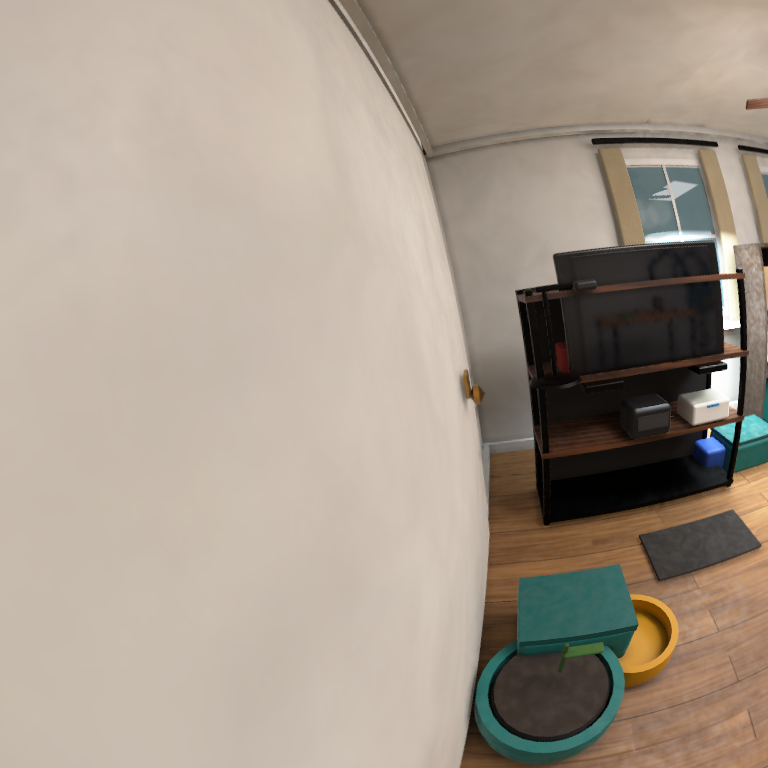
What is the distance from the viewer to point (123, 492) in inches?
4.16

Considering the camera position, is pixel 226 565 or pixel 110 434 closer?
pixel 110 434

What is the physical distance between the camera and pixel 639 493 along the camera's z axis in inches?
67.25

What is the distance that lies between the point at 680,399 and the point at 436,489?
190.7 centimetres

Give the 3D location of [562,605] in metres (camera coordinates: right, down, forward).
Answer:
(0.666, 0.827, 0.998)

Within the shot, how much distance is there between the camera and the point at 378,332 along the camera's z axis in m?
0.430

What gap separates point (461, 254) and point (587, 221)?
1.115 meters

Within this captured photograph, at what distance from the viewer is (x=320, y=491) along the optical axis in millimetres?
250

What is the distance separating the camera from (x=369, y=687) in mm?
253

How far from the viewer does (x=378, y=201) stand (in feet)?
1.726

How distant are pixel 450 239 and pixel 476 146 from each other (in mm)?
853

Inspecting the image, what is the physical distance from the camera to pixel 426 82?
1.427m

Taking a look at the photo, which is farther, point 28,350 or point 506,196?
point 506,196

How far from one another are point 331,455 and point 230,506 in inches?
4.69

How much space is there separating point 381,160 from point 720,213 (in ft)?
10.811

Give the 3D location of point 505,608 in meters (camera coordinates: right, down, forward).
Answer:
(0.576, 1.064, 1.344)

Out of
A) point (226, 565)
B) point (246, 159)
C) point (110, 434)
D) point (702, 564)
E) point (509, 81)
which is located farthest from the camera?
point (509, 81)

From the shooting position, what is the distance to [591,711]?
597 millimetres

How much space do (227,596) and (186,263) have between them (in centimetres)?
17.3

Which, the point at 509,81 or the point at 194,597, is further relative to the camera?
the point at 509,81

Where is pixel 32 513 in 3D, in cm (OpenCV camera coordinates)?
(-11.6, 4.3, 6.7)

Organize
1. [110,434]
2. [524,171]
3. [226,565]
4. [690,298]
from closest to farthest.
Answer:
[110,434] < [226,565] < [690,298] < [524,171]

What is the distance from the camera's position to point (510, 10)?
80.2 centimetres
